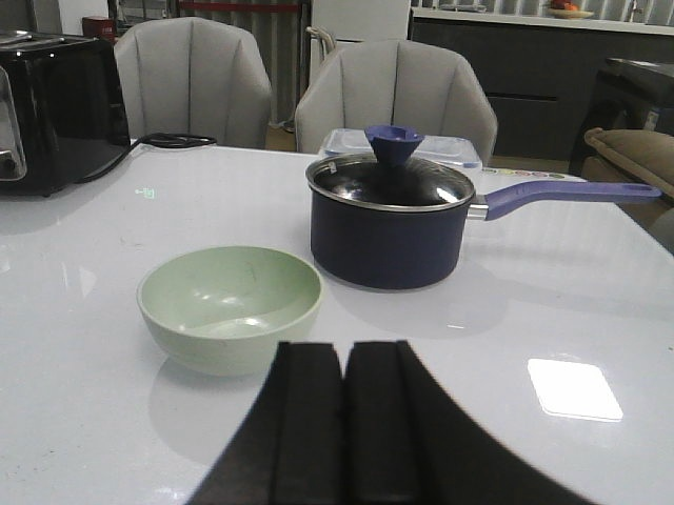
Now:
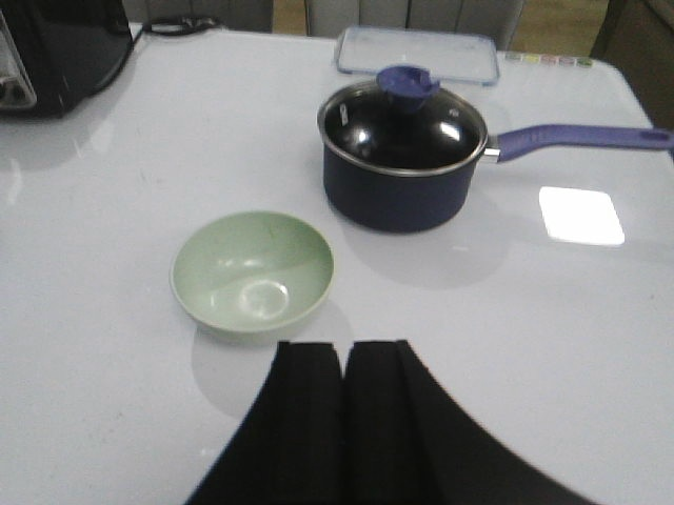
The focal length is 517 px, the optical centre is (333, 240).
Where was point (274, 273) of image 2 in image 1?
[254, 315]
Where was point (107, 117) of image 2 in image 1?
[94, 198]
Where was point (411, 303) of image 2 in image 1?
hidden
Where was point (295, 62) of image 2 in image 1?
[284, 168]
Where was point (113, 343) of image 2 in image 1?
[57, 379]
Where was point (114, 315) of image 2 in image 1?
[64, 353]
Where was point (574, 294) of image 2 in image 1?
[588, 344]
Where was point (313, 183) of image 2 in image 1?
[299, 250]
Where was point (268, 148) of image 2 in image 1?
[254, 224]
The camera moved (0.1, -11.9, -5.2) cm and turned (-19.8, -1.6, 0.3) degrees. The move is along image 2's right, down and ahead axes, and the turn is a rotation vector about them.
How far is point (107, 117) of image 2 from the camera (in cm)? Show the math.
Same point in image 1: (94, 198)
Lens distortion: small
With the camera's turn undone = (94, 198) rotated by (19.8, 1.6, -0.3) degrees = (89, 8)
Shift in y = 8 - 117 = -109 px
Pixels from centre = 8 - 240 = -232 px
Depth = (focal length * move down - pixels from centre * move ahead) / shift = (517 * (-11.9) - (-232) * (-5.2)) / (-109) = (-6152.3 - 1206.4) / (-109) = -7358.7 / (-109) = 67.5 cm
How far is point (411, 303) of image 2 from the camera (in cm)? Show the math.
Same point in image 1: hidden, so can't triangulate
Estimated depth ~ 48.1 cm
